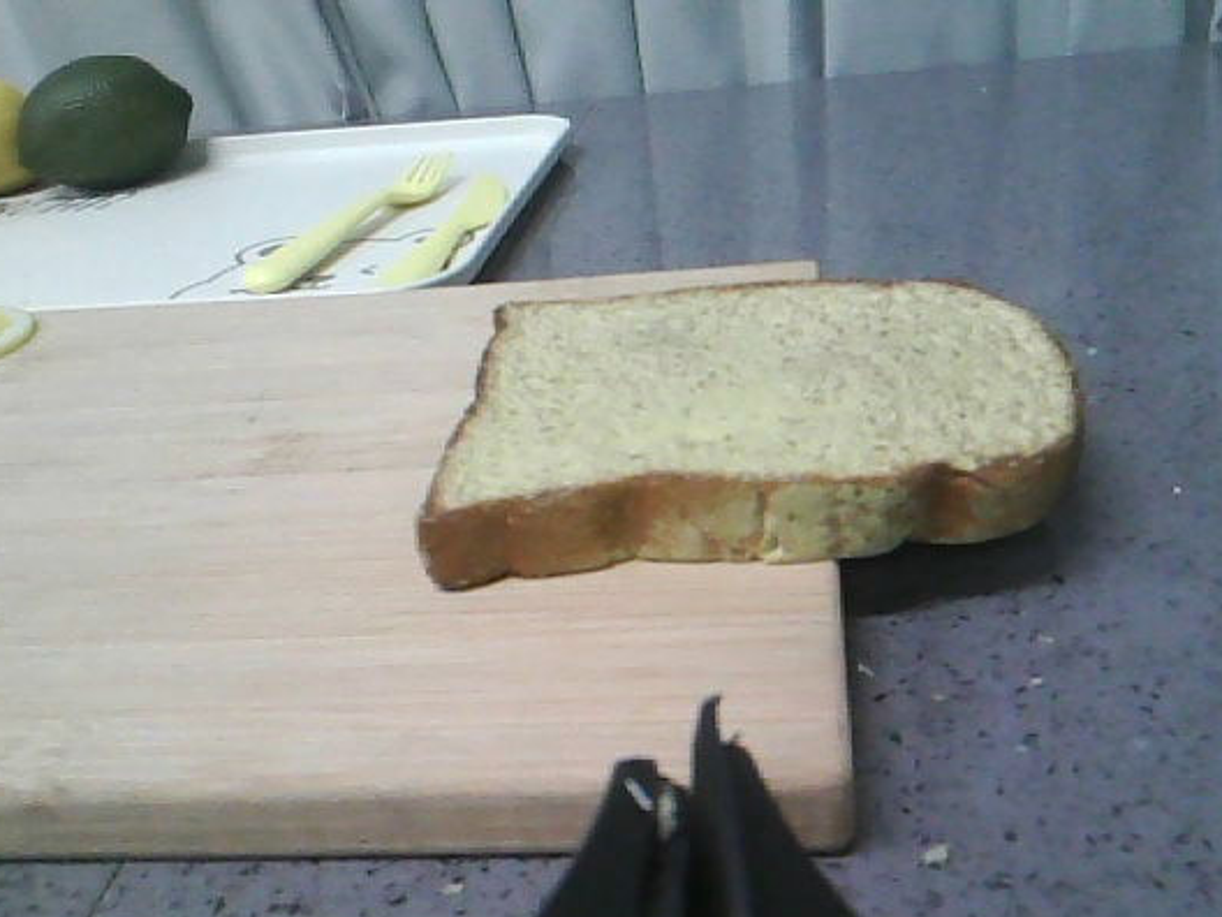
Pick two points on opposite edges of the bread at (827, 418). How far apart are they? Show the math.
Actual span: about 13.9 cm
Opposite edges: (447, 448), (1079, 399)
Span in the image = sqrt((1079 - 447)^2 + (448 - 399)^2) = 634 px
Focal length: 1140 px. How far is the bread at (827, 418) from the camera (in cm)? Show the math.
Depth = focal length * actual span / span in the image = 1140 * 13.9 / 634 = 25.0 cm
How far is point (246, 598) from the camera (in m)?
0.242
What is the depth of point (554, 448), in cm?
25.0
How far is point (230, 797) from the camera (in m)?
0.194
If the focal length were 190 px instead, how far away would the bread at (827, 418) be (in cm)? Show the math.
Depth = focal length * actual span / span in the image = 190 * 13.9 / 634 = 4.2 cm
